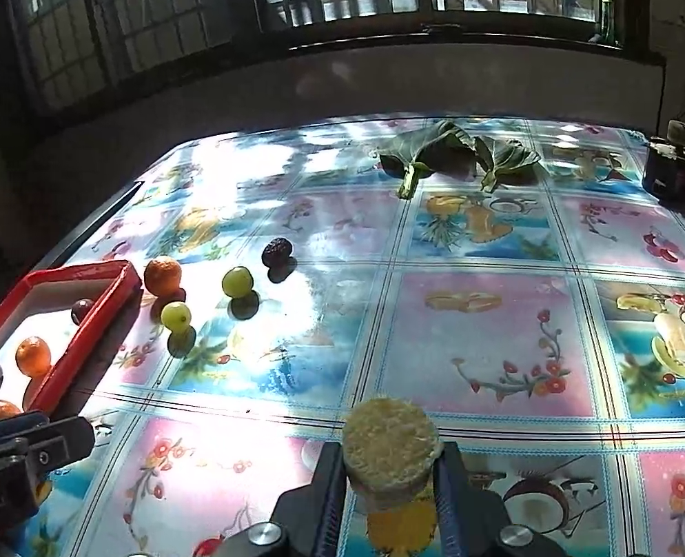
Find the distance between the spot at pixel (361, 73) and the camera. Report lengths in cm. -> 124.6cm
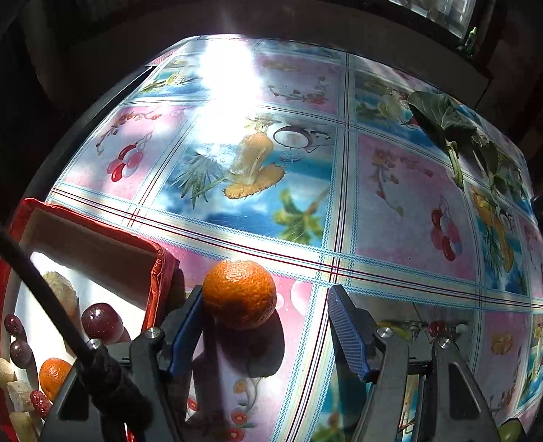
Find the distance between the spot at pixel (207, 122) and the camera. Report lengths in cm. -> 19.4cm
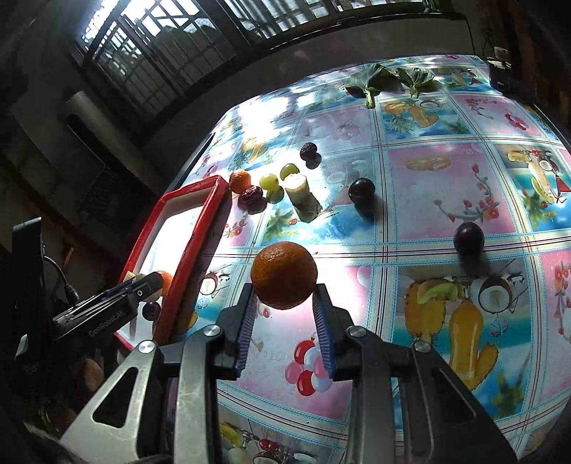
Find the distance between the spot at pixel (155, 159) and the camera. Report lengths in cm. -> 175.4cm
